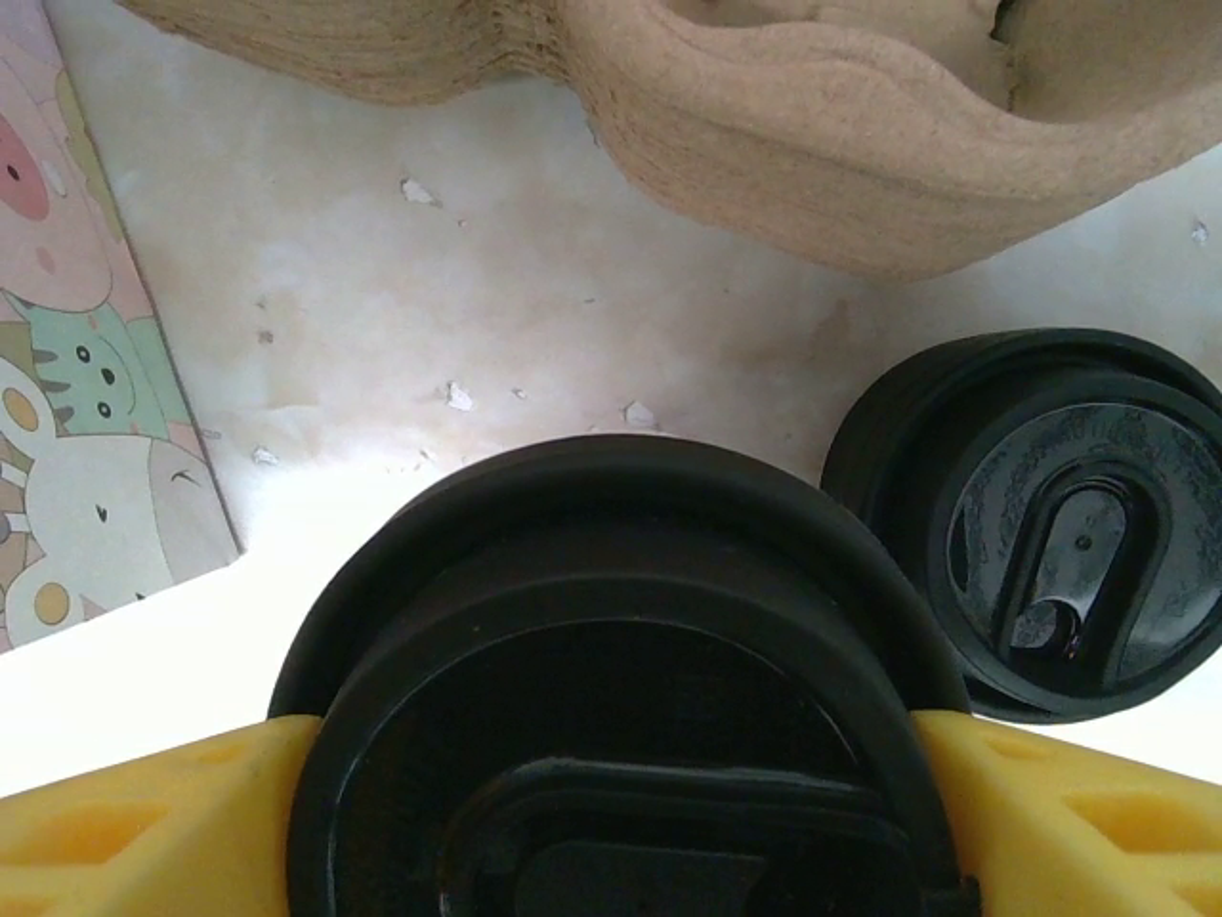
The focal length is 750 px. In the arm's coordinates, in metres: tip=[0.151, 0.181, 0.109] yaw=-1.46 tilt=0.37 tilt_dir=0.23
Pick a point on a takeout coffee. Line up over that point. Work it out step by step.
Takeout coffee: pixel (611, 648)
Where the gripper would land: (616, 750)
Error right in the image ≈ 0.000 m
Error up in the image ≈ 0.019 m
Image right, in the arm's axes = (cos(yaw), sin(yaw)) = (cos(-1.46), sin(-1.46)) = (0.111, -0.994)
Image up, in the arm's axes = (-sin(yaw), cos(yaw)) = (0.994, 0.111)
Move = error right × image right + error up × image up = 0.000 × (0.111, -0.994) + 0.019 × (0.994, 0.111) = (0.019, 0.002) m
Target = tip + move = (0.151, 0.181) + (0.019, 0.002) = (0.170, 0.183) m
Distance to move = √(0.019² + 0.002²) = 0.019 m
Lined up to begin with (within 0.02 m)? 0.019 < 0.02, so yes
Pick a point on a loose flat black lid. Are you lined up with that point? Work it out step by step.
Loose flat black lid: pixel (1072, 528)
Where the gripper would land: (616, 750)
Error right in the image ≈ 0.092 m
Error up in the image ≈ 0.017 m
Image right, in the arm's axes = (cos(yaw), sin(yaw)) = (cos(-1.46), sin(-1.46)) = (0.111, -0.994)
Image up, in the arm's axes = (-sin(yaw), cos(yaw)) = (0.994, 0.111)
Move = error right × image right + error up × image up = 0.092 × (0.111, -0.994) + 0.017 × (0.994, 0.111) = (0.027, -0.090) m
Target = tip + move = (0.151, 0.181) + (0.027, -0.090) = (0.178, 0.091) m
Distance to move = √(0.027² + (-0.090)²) = 0.094 m
Lined up (within 0.02 m)? 0.094 ≥ 0.02, so no
